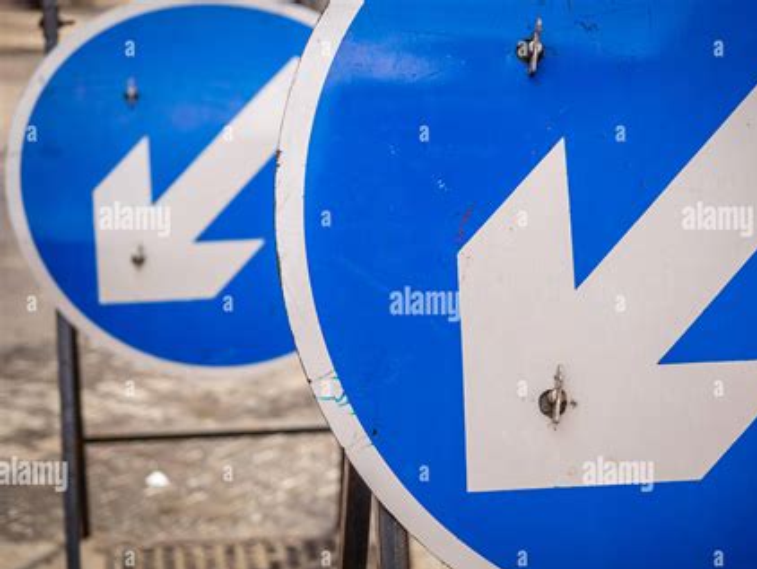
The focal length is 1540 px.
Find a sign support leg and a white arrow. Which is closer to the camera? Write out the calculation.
Sign support leg: at (70, 451), depth ~ 256.6 cm
White arrow: at (183, 210), depth ~ 232.9 cm
Comparison: 232.9 < 256.6
Answer: white arrow
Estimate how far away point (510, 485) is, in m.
1.51
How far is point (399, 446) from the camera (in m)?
1.50
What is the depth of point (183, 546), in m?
3.09
